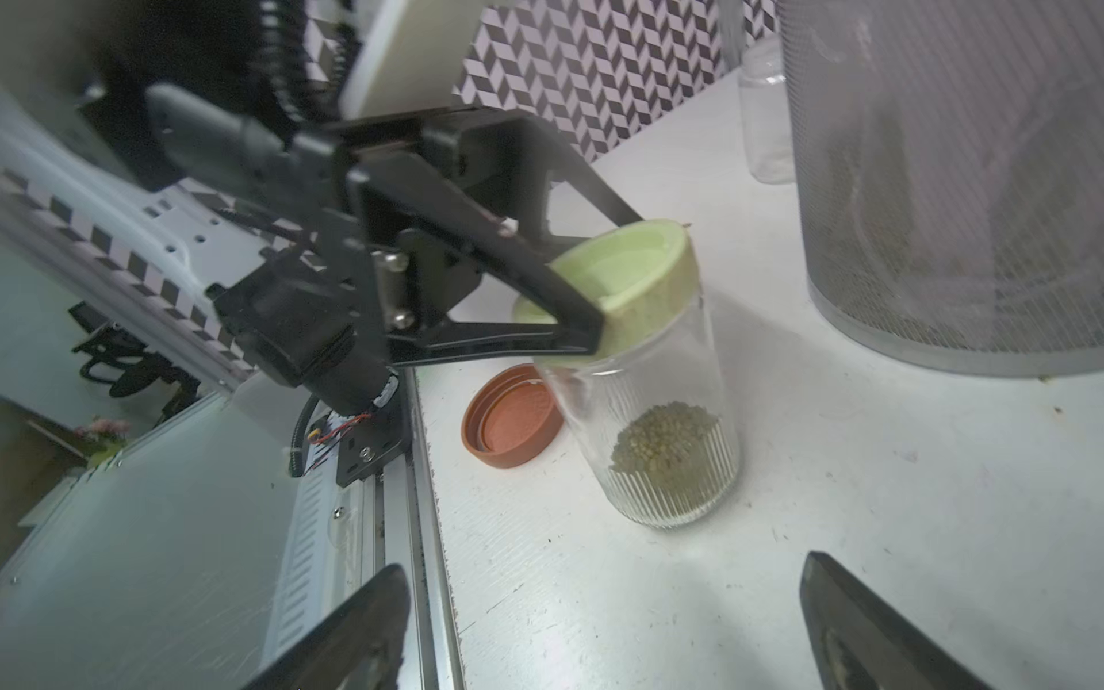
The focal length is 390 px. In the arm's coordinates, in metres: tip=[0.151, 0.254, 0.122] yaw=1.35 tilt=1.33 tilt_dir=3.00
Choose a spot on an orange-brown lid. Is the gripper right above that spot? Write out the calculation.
Orange-brown lid: pixel (513, 418)
Spot straight below the gripper: (653, 680)
Offset right in the image ≈ -0.079 m
Offset up in the image ≈ 0.149 m
Image right, in the arm's axes = (cos(yaw), sin(yaw)) = (cos(1.35), sin(1.35)) = (0.219, 0.976)
Image up, in the arm's axes = (-sin(yaw), cos(yaw)) = (-0.976, 0.219)
Move = offset right · image right + offset up · image up = -0.079 · (0.219, 0.976) + 0.149 · (-0.976, 0.219) = (-0.163, -0.044) m
Target = tip + move = (0.151, 0.254) + (-0.163, -0.044) = (-0.012, 0.210) m
Distance to move = √((-0.163)² + (-0.044)²) = 0.169 m
Lined up (within 0.02 m)? 0.169 ≥ 0.02, so no
